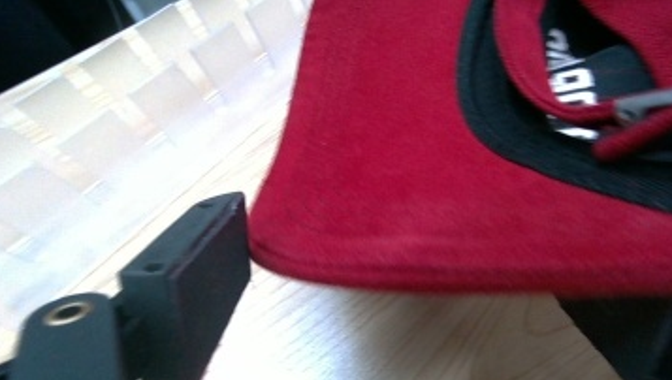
The surface at [157, 337] lies at a distance from the surface at [144, 320] of about 0.3cm.
The estimated distance from the surface at [176, 337] to the surface at [80, 324] is 1.4cm.
In camera coordinates, the surface at [144, 320] has a depth of 6.6cm.
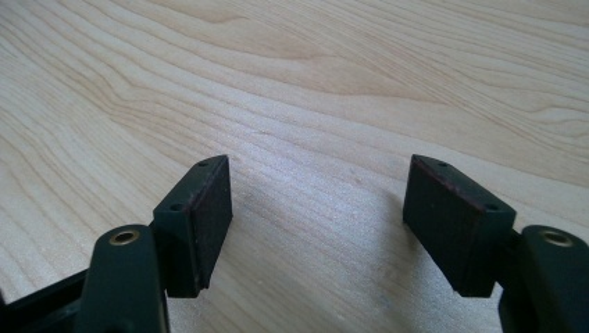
The surface at [220, 222] lies at a distance from the surface at [192, 108] of about 6.9cm.
The estimated distance from the surface at [275, 208] to the surface at [96, 229] is 6.6cm.
In camera coordinates, the surface at [220, 222] has a depth of 8.5cm.
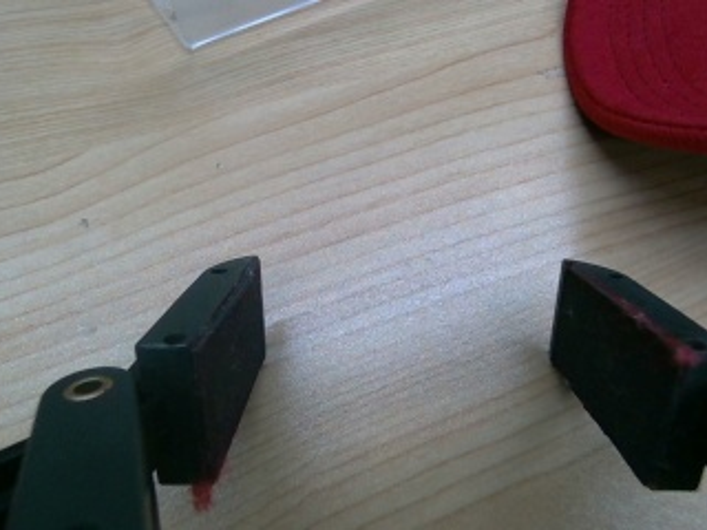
The surface at [191, 409] lies at a distance from the surface at [688, 460] of about 8.3cm.
The estimated distance from the surface at [54, 414] to the surface at [621, 358] is 9.5cm.
In camera coordinates, the surface at [688, 460] has a depth of 8.0cm.
